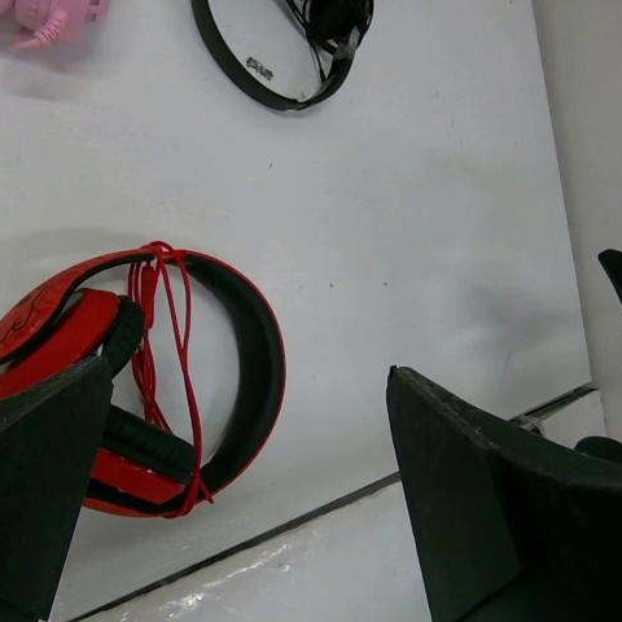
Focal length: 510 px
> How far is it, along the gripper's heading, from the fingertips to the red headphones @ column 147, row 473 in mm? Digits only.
22
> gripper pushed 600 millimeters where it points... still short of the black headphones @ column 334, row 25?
no
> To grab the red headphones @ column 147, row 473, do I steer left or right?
left
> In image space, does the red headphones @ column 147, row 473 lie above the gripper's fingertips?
no
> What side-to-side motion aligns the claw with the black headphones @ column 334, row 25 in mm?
right 63
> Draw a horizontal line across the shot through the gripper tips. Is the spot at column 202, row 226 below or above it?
above
